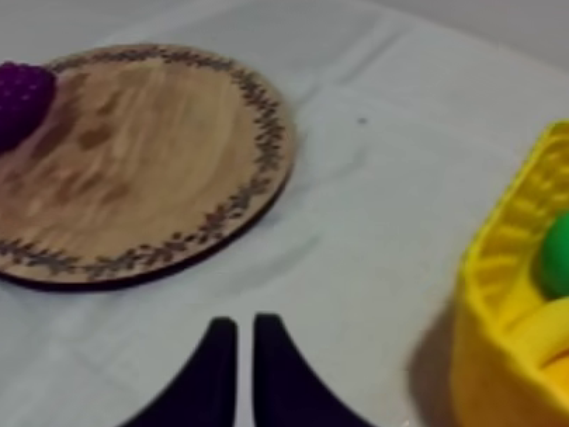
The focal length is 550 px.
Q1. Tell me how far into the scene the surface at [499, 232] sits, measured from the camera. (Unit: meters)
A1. around 0.271 m

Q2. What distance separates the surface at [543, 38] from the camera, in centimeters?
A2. around 57.9 cm

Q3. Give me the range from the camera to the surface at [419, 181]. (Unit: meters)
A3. around 0.420 m

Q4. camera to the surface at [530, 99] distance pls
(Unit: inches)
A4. around 20.7 in

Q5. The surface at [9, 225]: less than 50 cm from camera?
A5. yes

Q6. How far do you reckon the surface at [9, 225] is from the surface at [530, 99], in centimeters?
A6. around 50.4 cm

